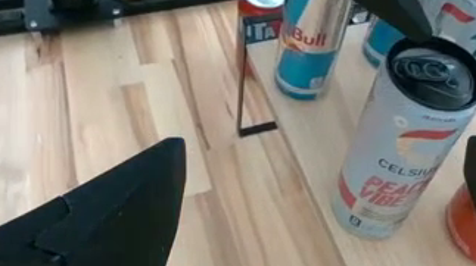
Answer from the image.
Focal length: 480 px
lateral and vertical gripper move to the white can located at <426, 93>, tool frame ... 6 centimeters right, 4 centimeters down
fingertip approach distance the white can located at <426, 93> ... 13 centimeters
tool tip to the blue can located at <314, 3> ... 25 centimeters
